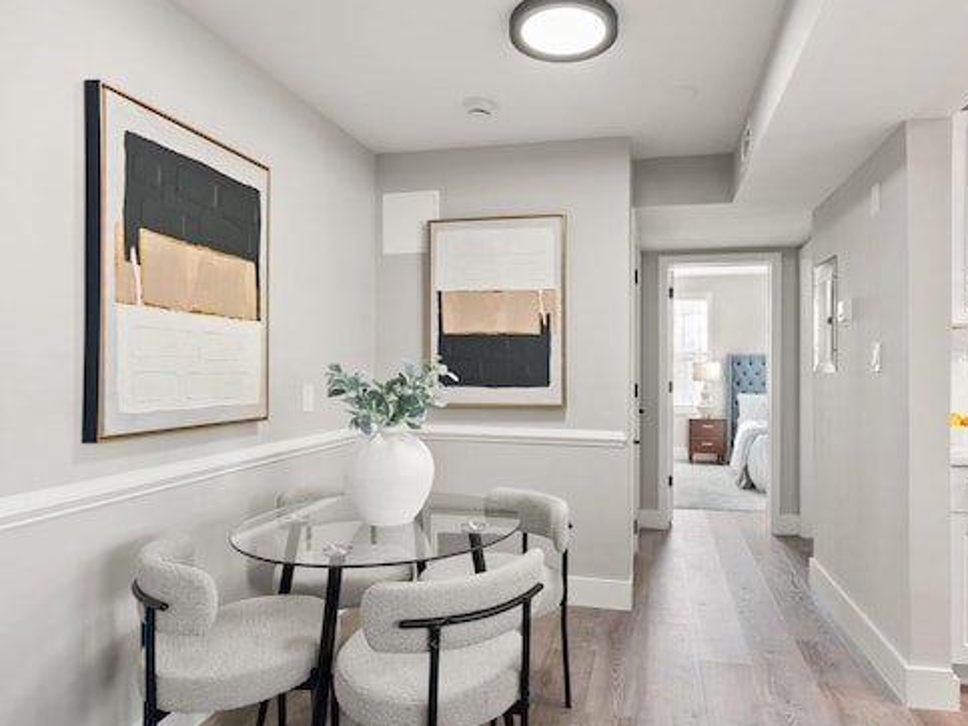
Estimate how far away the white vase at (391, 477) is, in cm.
201.8
